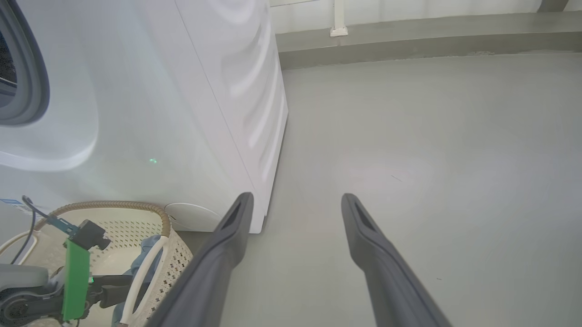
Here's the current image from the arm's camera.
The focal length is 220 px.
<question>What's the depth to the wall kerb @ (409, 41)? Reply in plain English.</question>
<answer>The wall kerb @ (409, 41) sits about 79.9 cm away.</answer>
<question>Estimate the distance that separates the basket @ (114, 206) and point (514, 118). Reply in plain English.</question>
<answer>92.3 cm or so.</answer>
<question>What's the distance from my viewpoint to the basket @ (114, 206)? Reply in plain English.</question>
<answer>Around 38.6 cm.</answer>
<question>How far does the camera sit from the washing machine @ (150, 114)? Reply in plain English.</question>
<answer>Somewhere near 22.5 cm.</answer>
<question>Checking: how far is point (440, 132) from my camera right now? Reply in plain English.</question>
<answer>I'd estimate 55.9 cm.</answer>
